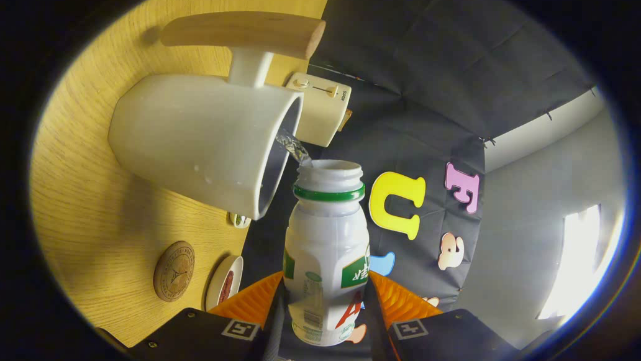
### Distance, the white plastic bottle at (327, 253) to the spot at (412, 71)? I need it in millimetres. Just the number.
1107

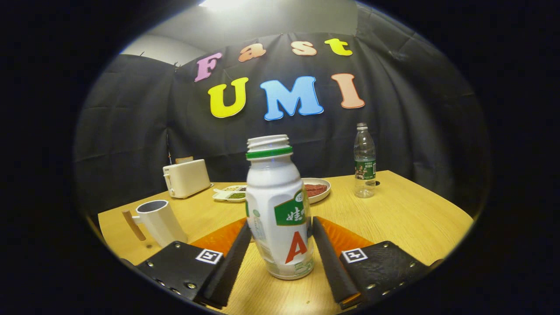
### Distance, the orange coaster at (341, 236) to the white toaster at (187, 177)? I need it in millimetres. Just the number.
631

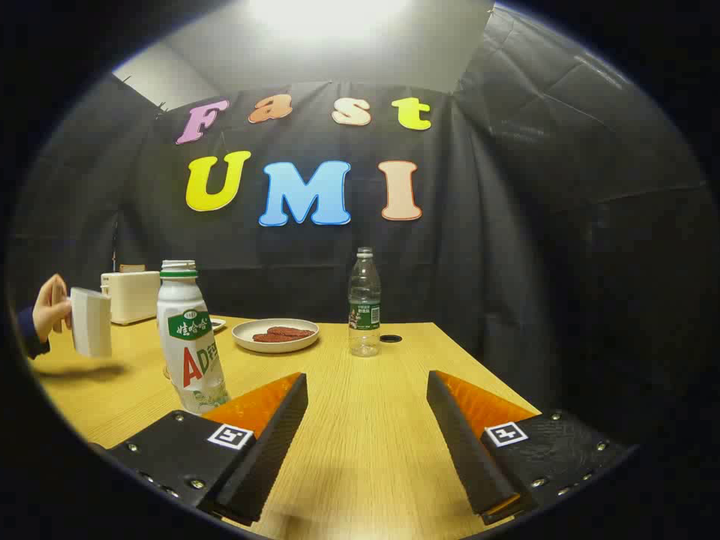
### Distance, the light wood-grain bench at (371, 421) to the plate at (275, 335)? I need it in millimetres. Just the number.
357

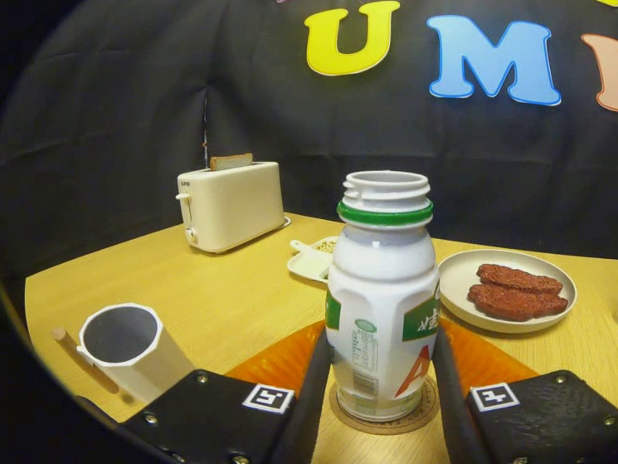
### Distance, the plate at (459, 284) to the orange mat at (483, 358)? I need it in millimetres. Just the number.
279

